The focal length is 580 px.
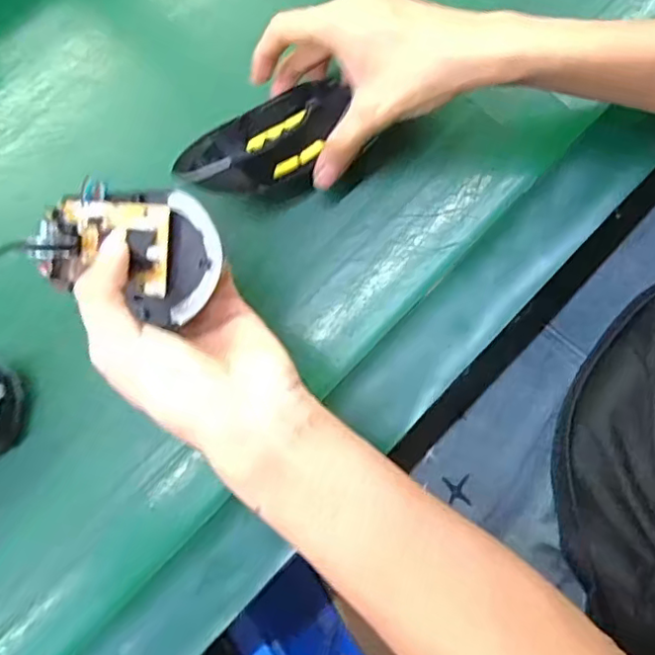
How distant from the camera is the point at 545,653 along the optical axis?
0.955 feet

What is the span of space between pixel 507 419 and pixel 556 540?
0.332 ft

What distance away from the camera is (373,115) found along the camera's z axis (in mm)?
313

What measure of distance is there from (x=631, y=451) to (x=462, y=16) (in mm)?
281

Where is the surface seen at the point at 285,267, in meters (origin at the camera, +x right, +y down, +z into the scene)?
(-0.025, -0.043, 0.394)

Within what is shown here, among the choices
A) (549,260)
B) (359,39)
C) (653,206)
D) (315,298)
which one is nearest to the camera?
(359,39)

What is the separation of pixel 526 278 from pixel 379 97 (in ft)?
0.481

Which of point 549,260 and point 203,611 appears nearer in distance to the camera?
point 549,260

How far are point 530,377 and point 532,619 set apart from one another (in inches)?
7.70

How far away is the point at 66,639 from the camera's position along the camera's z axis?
40.2 centimetres

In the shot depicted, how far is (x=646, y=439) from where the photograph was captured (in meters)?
0.345

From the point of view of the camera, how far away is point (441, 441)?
47.4cm

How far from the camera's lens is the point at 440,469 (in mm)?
466

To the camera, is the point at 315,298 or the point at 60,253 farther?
the point at 315,298

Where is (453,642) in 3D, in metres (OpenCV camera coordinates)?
(0.064, 0.144, 0.297)

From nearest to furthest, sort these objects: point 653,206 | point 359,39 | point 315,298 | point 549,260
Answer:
point 359,39
point 549,260
point 315,298
point 653,206

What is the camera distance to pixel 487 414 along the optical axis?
463 millimetres

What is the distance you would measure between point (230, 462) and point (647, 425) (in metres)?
0.244

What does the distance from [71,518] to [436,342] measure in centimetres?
24.8

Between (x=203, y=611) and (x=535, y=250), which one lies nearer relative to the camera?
(x=535, y=250)

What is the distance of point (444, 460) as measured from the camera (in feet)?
1.533

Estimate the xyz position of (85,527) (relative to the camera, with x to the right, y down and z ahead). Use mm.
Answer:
(-141, 115, 418)

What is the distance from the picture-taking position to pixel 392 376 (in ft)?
1.204
